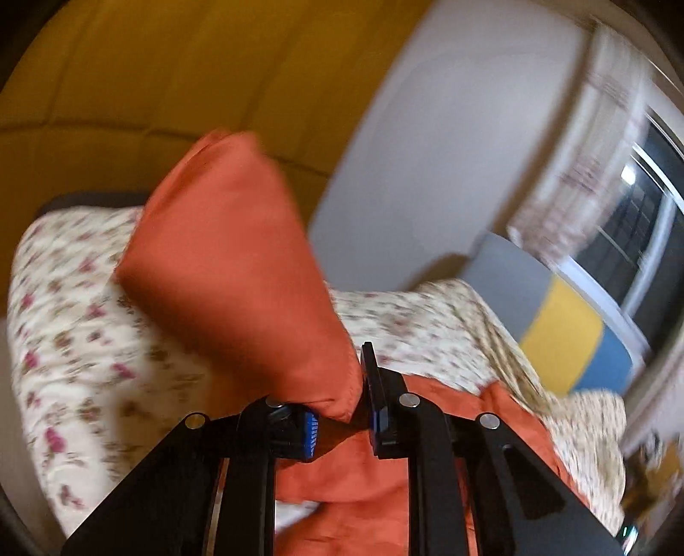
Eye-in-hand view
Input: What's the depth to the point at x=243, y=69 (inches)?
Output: ~27.8 inches
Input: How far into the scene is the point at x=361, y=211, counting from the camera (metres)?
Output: ~1.596 metres
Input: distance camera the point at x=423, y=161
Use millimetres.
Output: ~1350 millimetres
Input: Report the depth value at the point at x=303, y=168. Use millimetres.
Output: ~1369 millimetres
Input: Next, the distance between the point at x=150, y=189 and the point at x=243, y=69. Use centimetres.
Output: ~57.8 centimetres
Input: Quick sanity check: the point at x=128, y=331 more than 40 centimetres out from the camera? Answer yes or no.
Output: no
